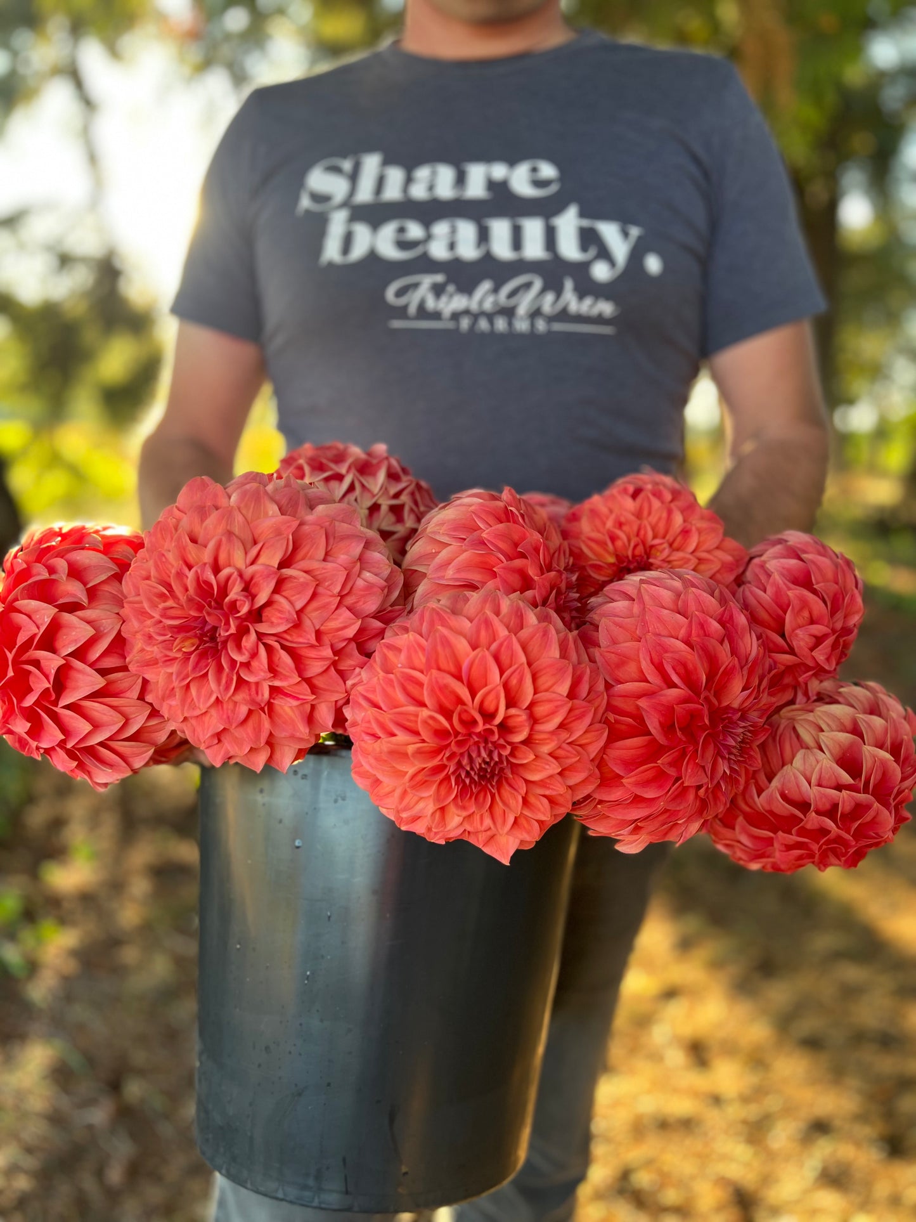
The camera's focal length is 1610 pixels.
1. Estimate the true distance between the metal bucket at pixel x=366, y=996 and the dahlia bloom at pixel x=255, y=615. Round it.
0.3 m.
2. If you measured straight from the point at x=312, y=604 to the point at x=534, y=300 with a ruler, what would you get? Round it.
0.5 m.
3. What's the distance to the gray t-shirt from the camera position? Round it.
1.5 m.
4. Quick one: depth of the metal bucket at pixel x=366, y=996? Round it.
1.1 m.
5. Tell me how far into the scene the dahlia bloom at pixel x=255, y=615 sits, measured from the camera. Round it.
1.0 m.
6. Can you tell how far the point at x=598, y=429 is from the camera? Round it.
1.5 m.
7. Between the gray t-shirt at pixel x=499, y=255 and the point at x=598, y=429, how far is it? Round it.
0.2 m.
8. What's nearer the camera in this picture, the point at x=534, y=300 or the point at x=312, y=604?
The point at x=312, y=604.
